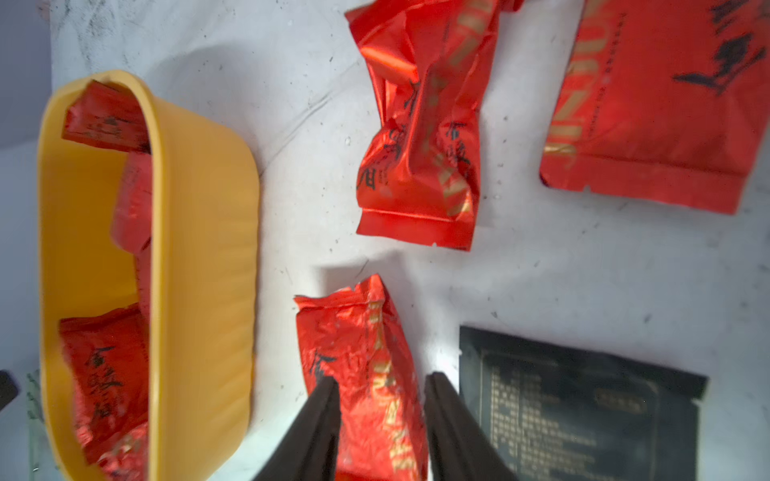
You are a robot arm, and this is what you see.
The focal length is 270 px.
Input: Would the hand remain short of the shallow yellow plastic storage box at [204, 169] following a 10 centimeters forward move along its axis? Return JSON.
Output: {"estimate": false}
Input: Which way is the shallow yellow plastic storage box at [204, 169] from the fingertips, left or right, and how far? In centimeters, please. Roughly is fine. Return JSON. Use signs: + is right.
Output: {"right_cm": -9}
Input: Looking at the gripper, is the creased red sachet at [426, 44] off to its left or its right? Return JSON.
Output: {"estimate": "right"}
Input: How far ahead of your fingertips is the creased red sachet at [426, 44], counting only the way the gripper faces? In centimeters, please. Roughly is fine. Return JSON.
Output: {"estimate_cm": 5}
